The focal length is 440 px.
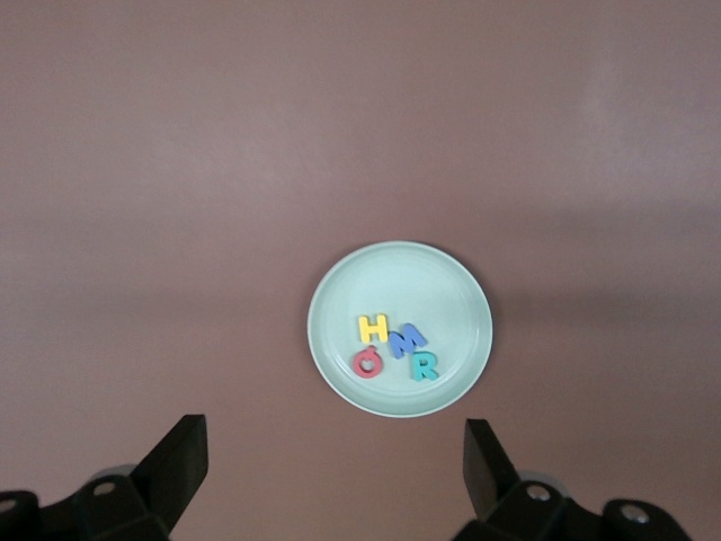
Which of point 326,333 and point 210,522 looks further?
point 210,522

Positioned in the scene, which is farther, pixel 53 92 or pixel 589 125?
pixel 53 92

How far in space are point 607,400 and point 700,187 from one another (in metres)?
0.246

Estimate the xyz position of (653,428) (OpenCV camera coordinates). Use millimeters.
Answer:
(330, 175, 493)

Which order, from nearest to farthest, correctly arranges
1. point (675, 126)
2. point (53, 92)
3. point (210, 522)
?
point (675, 126), point (53, 92), point (210, 522)

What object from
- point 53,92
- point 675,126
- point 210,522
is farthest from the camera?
point 210,522

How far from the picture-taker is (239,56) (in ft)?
1.508

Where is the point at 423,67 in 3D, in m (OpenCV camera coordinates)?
(0.060, -0.213, 0.444)

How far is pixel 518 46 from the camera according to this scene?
1.418ft

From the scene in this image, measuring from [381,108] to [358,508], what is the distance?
18.88 inches

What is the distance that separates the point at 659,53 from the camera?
1.383 feet

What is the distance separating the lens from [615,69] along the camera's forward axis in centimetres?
42.8

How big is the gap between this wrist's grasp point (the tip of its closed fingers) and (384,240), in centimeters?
33.5

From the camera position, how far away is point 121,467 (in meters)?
0.543

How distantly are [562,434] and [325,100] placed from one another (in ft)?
1.512

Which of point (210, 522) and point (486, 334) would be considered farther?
point (210, 522)

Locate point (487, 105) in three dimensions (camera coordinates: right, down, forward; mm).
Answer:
(126, -174, 445)

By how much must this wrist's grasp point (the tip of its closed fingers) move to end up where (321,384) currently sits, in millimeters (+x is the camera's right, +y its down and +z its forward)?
(-40, 69, 358)

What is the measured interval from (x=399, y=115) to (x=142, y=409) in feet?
1.560

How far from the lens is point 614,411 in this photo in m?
0.493

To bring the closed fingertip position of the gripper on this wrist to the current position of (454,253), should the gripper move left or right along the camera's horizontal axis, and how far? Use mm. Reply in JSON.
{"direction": "right", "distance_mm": 109}

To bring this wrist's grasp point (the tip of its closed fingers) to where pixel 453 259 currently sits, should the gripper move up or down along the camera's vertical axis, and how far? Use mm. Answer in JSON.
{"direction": "up", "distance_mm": 78}

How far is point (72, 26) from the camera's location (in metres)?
0.470

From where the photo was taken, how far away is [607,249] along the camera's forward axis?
46.1 centimetres

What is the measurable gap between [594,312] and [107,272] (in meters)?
0.564

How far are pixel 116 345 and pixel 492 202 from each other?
18.90 inches

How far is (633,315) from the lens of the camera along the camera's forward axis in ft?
1.545
